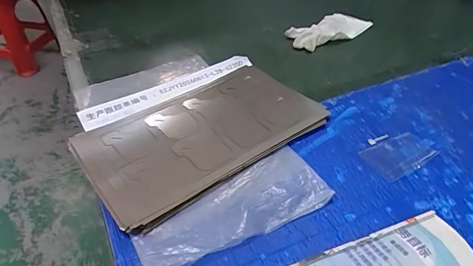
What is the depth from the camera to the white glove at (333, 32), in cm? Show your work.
Edge pixels: (292, 46), (371, 21)
Real size across the view ≈ 16.3 cm
Apparent size = sqrt((371 - 292)^2 + (46 - 21)^2) = 83 px
Focal length ≈ 370 px
Depth = focal length * real size / apparent size = 370 * 16.3 / 83 = 72.7 cm
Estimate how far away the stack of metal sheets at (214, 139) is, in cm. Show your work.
Edge pixels: (117, 225), (321, 104)
Real size across the view ≈ 32.8 cm
Apparent size = sqrt((321 - 117)^2 + (225 - 104)^2) = 237 px
Depth = focal length * real size / apparent size = 370 * 32.8 / 237 = 51.2 cm
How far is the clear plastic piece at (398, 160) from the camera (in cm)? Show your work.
Edge pixels: (359, 154), (437, 152)
Real size across the view ≈ 10.0 cm
Apparent size = sqrt((437 - 359)^2 + (154 - 152)^2) = 78 px
Depth = focal length * real size / apparent size = 370 * 10.0 / 78 = 47.4 cm
